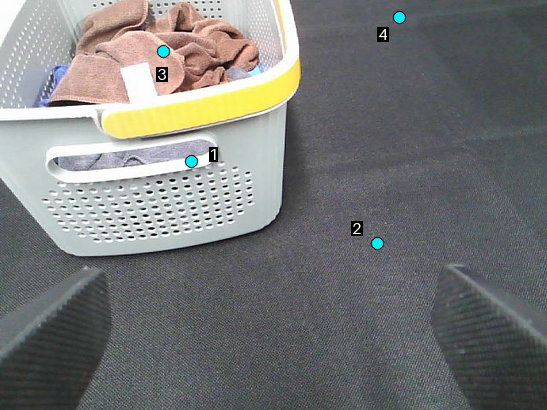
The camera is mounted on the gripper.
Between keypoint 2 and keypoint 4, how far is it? approximately 45.5 centimeters
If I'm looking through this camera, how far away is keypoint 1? approximately 32.7 centimeters
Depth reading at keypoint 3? approximately 43.1 centimeters
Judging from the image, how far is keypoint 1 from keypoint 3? approximately 16.4 centimeters
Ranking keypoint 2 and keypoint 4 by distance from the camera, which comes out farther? keypoint 4
